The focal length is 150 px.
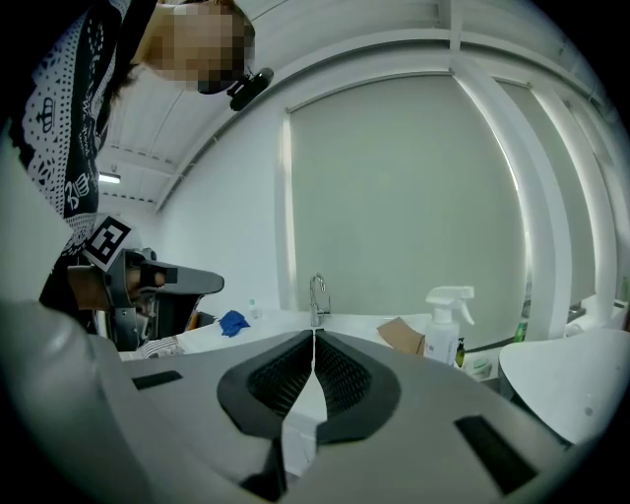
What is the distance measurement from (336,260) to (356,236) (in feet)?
0.616

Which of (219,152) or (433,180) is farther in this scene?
(219,152)

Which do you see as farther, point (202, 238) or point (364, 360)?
point (202, 238)

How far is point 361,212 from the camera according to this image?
0.819 metres

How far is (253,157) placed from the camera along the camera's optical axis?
1.015 m

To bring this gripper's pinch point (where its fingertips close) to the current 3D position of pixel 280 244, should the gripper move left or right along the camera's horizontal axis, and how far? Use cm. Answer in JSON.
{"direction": "left", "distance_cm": 21.4}

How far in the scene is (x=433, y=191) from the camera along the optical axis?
0.646 meters

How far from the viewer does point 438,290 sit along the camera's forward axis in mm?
206

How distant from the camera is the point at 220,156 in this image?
129.0 cm

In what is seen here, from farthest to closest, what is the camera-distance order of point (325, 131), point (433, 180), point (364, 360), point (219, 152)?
point (219, 152) > point (325, 131) > point (433, 180) > point (364, 360)

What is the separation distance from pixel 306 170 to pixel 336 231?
0.527 meters

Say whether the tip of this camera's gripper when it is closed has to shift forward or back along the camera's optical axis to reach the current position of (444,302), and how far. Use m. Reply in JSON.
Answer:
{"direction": "forward", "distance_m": 0.079}

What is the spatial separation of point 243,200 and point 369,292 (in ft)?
3.607

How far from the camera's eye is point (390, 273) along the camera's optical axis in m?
0.751

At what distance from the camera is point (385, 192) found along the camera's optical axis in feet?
2.495

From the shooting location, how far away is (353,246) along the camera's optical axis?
838mm

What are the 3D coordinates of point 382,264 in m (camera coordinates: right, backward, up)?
(0.375, -0.770, -0.036)

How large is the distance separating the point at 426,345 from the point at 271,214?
94.4 cm

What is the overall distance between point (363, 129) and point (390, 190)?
0.516 metres

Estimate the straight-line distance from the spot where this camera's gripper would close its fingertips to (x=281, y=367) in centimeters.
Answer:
3.9

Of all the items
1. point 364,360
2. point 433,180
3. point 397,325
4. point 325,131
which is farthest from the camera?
point 325,131

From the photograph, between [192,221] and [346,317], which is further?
[192,221]

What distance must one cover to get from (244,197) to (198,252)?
0.911 m

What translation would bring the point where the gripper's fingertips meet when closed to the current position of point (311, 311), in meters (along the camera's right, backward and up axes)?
(-0.009, -0.568, -0.204)

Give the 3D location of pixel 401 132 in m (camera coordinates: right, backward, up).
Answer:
(0.560, -0.696, 0.815)

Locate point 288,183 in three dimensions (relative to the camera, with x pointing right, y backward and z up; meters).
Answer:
(-0.197, -1.033, 0.564)

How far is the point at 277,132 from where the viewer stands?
36.67 inches
